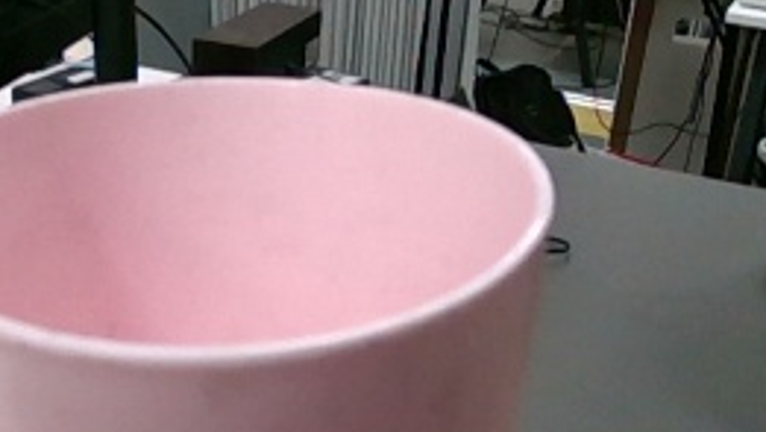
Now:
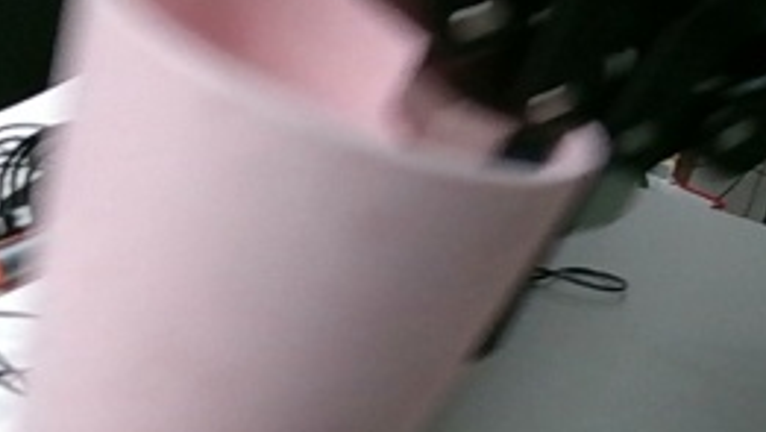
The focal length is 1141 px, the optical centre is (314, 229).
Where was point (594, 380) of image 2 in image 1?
[545, 339]
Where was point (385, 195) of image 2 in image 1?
moved
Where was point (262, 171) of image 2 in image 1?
moved
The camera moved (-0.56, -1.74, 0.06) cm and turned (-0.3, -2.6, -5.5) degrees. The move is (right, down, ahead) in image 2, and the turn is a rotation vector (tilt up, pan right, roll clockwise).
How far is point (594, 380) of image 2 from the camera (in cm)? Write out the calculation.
Match in image 1: (545, 339)
Lens distortion: small
With the camera's turn undone = (545, 339) rotated by (0.3, 2.6, 5.5) degrees = (588, 358)
Shift in y = 358 - 380 = -22 px
Pixels from centre = 358 - 229 = 129 px
Depth = (focal length * move down - pixels from centre * move ahead) / shift = (1141 * (-1.74) - 129 * 0.06) / (-22) = (-1985.34 - 7.74) / (-22) = -1993.08 / (-22) = 90.6 cm
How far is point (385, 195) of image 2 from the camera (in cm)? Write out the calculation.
Match in image 1: it moved, so can't triangulate
Depth ≈ 15.6 cm
